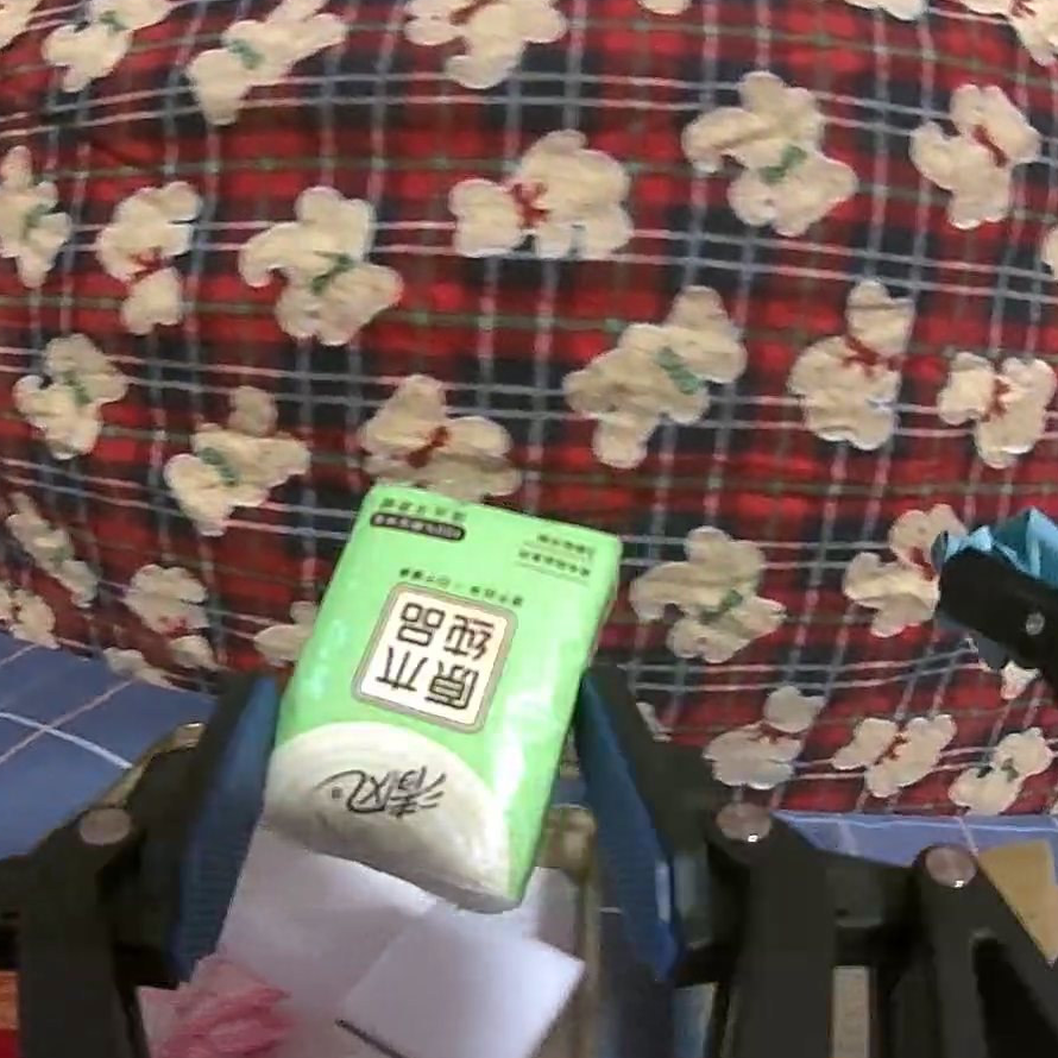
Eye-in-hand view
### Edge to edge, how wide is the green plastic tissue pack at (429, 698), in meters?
Just about 0.05 meters.

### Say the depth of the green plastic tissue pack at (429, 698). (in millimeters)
Looks like 112 millimeters.

